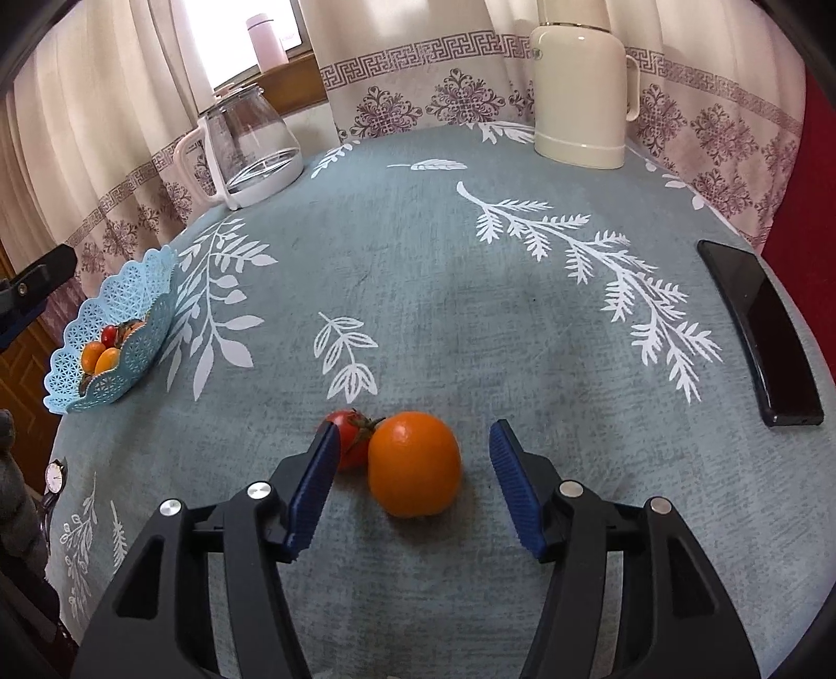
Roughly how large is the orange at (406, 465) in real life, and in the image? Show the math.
Real size: about 3.3 cm
Opposite edges: (368, 465), (461, 465)
Apparent size = 461 - 368 = 93 px
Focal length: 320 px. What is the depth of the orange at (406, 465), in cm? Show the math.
Depth = focal length * real size / apparent size = 320 * 3.3 / 93 = 11.4 cm
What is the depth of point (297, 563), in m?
0.106
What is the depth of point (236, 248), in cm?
31.4
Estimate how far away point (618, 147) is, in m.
0.278
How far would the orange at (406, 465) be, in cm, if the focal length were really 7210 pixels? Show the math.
Depth = focal length * real size / apparent size = 7210 * 3.3 / 93 = 255.8 cm
